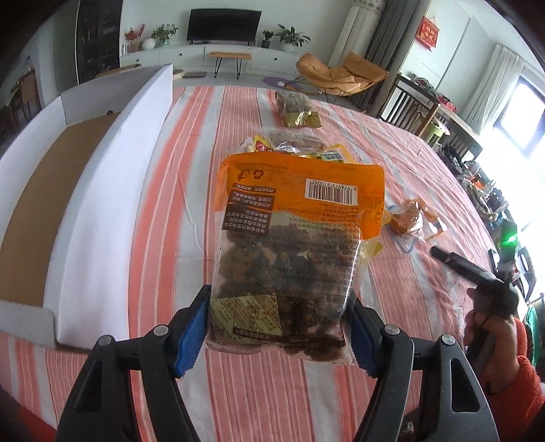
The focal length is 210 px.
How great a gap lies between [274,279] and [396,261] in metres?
0.281

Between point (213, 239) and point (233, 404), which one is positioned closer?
point (233, 404)

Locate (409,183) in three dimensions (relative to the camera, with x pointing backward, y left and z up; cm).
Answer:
(-44.0, -34.0, 11.9)

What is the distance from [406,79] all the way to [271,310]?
251.5cm

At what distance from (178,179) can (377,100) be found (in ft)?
8.388

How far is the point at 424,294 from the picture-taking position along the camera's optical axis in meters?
0.270

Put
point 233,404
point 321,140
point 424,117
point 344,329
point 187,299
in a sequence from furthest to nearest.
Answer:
1. point 424,117
2. point 321,140
3. point 187,299
4. point 233,404
5. point 344,329

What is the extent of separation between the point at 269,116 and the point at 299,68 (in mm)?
1616

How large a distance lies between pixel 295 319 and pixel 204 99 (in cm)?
57.0

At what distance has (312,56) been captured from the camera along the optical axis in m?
1.521

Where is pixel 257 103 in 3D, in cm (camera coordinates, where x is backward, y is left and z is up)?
(-48.6, 4.9, 34.3)

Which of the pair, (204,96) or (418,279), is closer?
(418,279)

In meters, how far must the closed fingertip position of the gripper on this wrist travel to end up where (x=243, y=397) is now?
0.140

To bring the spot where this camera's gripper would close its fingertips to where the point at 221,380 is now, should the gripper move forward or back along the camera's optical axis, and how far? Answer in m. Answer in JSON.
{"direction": "forward", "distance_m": 0.032}

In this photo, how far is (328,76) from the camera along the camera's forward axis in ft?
5.202

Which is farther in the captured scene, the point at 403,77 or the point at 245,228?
the point at 403,77

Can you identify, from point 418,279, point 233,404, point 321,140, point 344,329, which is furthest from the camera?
point 321,140

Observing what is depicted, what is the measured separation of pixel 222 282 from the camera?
0.315ft

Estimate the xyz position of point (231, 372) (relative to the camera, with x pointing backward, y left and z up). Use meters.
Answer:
(-0.170, 0.043, -0.142)

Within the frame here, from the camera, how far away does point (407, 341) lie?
6.0 centimetres

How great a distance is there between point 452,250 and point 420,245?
0.445ft

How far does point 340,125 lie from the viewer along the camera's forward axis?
1.674 ft

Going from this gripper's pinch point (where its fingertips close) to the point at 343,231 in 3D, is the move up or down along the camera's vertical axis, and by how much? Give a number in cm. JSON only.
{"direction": "up", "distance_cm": 3.4}

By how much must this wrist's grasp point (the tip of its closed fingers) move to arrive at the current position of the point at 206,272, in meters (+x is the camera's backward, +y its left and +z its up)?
(-0.098, 0.080, -0.014)

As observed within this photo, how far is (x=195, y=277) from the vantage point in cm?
22.2

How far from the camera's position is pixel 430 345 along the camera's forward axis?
0.197 feet

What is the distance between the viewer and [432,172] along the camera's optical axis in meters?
0.541
